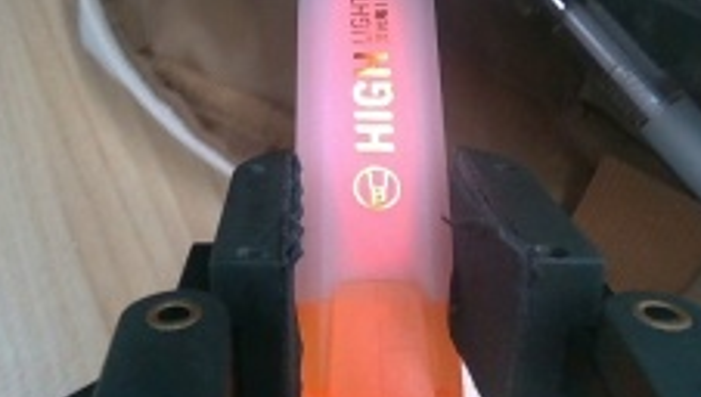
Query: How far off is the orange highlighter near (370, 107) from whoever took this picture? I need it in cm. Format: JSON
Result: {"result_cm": 9.4}
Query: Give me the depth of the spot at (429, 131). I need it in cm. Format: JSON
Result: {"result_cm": 9.4}
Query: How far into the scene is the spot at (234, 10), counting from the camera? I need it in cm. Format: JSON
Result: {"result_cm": 15.3}
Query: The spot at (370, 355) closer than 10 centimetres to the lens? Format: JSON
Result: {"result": true}
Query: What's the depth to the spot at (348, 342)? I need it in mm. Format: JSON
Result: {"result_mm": 79}
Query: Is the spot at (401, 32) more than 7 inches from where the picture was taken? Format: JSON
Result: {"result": false}
